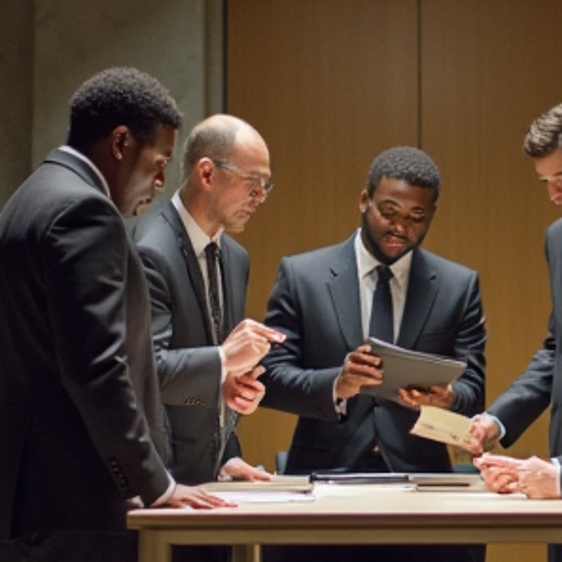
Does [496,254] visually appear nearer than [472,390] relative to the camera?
No

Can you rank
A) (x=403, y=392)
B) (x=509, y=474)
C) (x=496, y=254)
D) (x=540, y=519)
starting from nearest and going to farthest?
(x=540, y=519)
(x=509, y=474)
(x=403, y=392)
(x=496, y=254)

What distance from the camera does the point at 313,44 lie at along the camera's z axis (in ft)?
29.8

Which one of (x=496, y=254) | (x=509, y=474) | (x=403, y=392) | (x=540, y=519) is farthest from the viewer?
(x=496, y=254)

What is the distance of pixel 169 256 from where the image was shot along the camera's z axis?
14.0 ft

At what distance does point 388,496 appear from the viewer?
3.50m

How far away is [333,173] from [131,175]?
554 cm

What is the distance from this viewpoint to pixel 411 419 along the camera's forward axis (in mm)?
4613

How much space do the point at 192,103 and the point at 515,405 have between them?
4.50 meters

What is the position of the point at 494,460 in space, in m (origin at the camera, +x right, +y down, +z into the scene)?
(0.45, 0.38, 3.60)

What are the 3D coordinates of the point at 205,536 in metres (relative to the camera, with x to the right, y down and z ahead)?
(-0.14, 0.46, 3.06)

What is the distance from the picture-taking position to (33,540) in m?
3.26

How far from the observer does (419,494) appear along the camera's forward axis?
3.59m

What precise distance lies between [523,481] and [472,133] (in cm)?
572

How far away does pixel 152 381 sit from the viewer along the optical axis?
346 centimetres

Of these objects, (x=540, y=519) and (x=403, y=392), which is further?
(x=403, y=392)

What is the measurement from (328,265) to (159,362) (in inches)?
32.4

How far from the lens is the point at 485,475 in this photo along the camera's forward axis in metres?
3.63

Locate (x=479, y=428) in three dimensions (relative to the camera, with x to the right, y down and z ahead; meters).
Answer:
(0.48, 0.35, 4.05)

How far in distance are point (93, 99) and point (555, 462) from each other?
4.09 feet

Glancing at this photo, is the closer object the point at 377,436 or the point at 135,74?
the point at 135,74

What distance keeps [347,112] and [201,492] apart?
596cm

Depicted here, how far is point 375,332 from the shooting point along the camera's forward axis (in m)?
4.69
